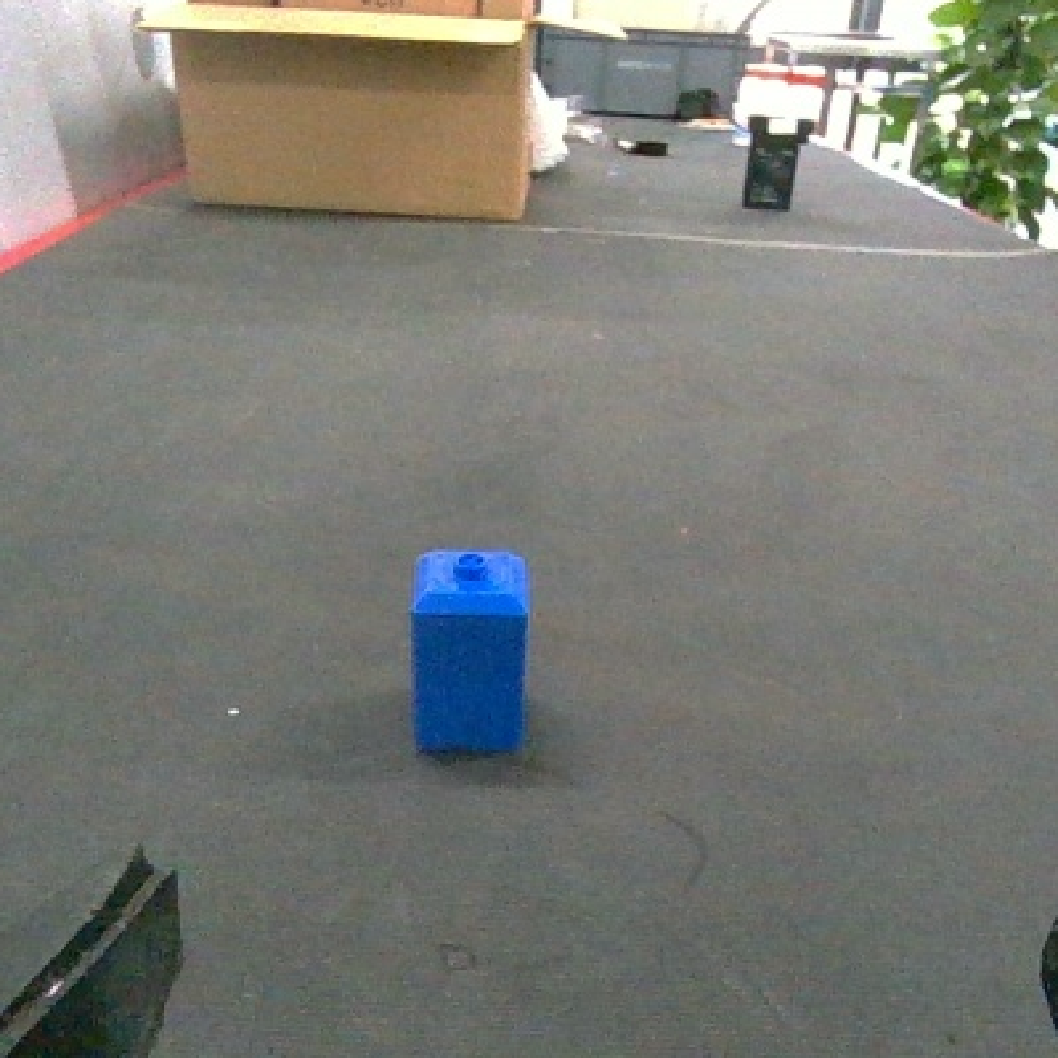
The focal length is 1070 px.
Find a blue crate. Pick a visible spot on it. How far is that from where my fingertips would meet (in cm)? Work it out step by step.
Where the fingertips would meet: pixel (624, 857), depth ≈ 10.0 cm
Blue crate: pixel (470, 605), depth ≈ 42.0 cm
Forward = object depth − fingertip depth = 42.0 − 10.0 = 32.0 cm
Right of the fingertips ≈ -3.3 cm
Down from the fingertips ≈ -2.7 cm
Total distance = √(forward² + right² + down²) = √(32.0² + (-3.3)² + (-2.7)²) = 32.3 cm
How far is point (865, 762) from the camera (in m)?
0.46
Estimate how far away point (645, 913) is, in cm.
38.1
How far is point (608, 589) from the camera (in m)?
0.58
